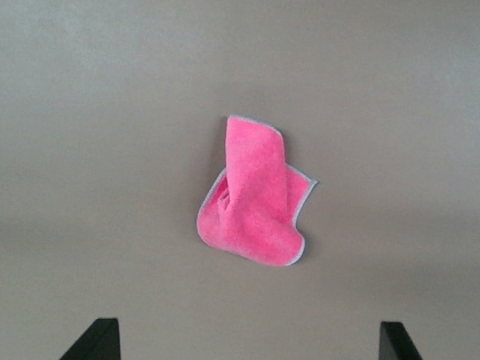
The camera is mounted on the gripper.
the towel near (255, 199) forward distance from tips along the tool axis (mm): 381
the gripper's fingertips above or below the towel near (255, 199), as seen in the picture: below
